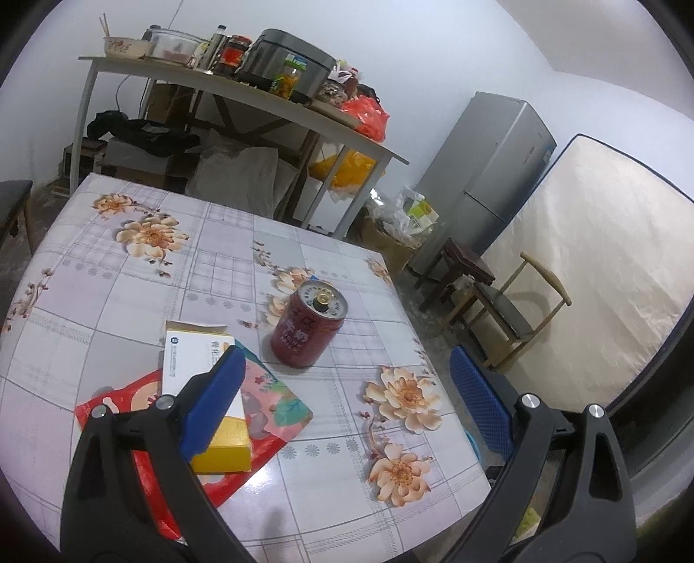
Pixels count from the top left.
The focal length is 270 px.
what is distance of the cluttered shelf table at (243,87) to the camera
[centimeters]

53.8

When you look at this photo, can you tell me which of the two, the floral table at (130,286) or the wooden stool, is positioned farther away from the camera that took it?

wooden stool

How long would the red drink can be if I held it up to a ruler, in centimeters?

10.8

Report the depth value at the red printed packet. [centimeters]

22.7

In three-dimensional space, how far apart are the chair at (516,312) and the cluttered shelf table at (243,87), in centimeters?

164.5

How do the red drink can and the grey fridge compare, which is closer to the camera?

red drink can

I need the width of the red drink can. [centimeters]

6.0

